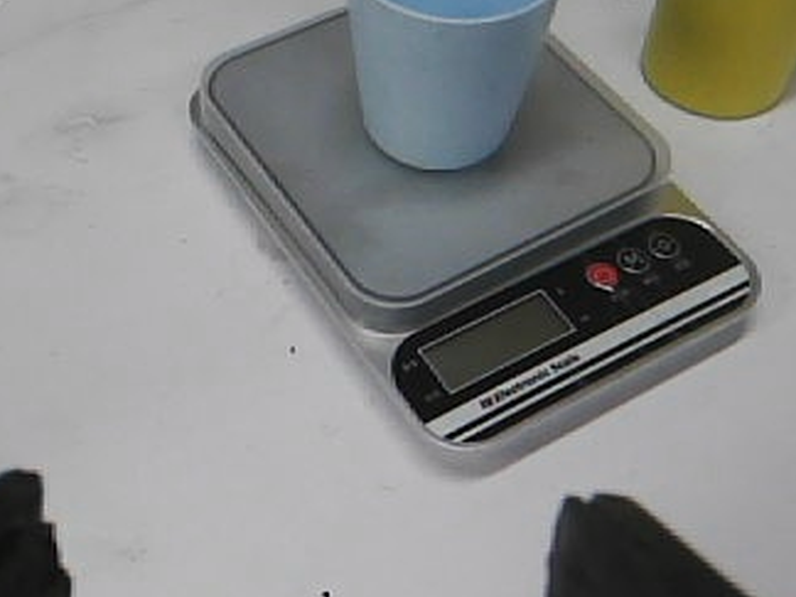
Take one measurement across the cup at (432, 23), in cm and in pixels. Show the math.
True size ≈ 6.5 cm
Edges: (350, 23), (546, 23)
Size in the image = 546 - 350 = 196 px
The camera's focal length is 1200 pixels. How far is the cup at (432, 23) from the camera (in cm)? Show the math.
Distance = focal length * true size / size in the image = 1200 * 6.5 / 196 = 39.8 cm
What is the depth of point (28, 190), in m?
0.495
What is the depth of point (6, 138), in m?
0.512
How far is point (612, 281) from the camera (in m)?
0.440
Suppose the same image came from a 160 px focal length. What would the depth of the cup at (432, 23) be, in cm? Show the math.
Distance = focal length * true size / size in the image = 160 * 6.5 / 196 = 5.3 cm
